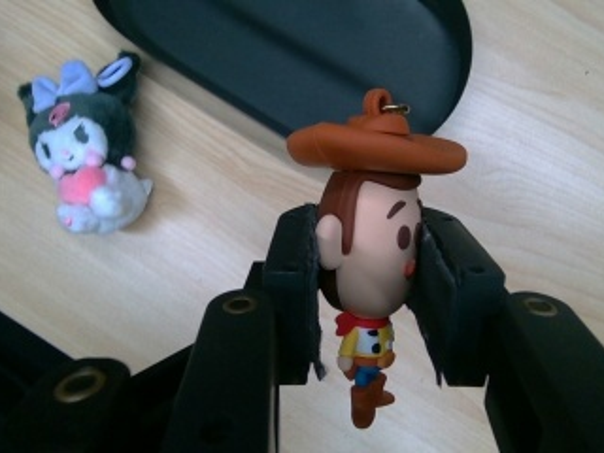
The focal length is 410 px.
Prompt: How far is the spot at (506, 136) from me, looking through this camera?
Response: ~29.0 cm.

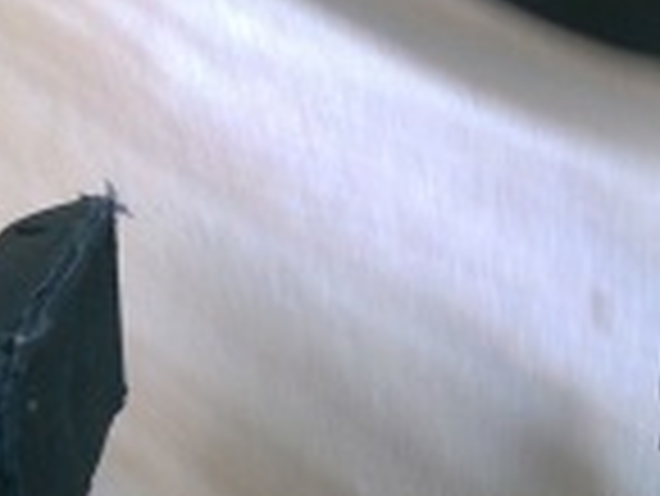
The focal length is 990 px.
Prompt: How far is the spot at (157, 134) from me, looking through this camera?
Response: ~13.8 cm.

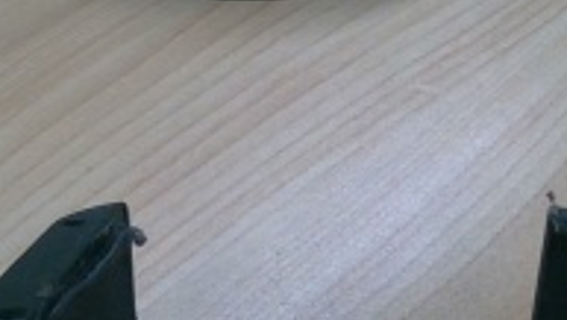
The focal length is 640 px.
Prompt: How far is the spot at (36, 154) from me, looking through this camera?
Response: ~17.2 cm.

